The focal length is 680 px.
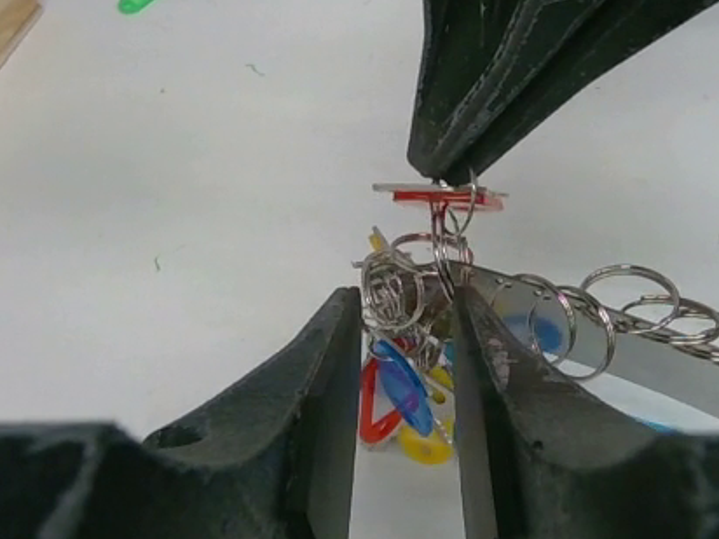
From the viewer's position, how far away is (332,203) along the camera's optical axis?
0.343 metres

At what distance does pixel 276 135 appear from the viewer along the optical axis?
37.5cm

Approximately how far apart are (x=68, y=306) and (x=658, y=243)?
0.921 ft

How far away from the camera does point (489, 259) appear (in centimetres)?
30.7

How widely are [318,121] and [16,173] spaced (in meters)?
0.179

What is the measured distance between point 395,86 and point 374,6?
74 millimetres

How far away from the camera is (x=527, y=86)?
0.116m

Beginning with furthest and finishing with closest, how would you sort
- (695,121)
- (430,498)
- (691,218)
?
(695,121), (691,218), (430,498)

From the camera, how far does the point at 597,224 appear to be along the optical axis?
11.93 inches

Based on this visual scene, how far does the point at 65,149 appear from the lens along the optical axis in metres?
0.406

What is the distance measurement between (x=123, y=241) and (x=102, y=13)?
0.204m

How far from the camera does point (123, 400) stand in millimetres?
313

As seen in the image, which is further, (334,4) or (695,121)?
(334,4)

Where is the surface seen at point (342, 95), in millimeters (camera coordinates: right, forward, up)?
(-9, 379, 98)

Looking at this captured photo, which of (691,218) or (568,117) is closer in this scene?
(691,218)

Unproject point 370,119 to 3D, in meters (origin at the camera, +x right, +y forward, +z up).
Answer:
(0.006, 0.365, 0.081)

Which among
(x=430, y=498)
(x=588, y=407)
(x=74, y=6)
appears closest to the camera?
(x=588, y=407)

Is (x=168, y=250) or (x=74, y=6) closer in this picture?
(x=168, y=250)

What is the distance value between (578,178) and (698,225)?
0.191ft

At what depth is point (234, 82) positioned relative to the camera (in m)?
0.404

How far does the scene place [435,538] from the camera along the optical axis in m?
0.255

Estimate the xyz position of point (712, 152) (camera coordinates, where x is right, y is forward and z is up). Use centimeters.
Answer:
(16.8, 30.8, 5.5)

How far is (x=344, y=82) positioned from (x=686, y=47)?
18.9 cm
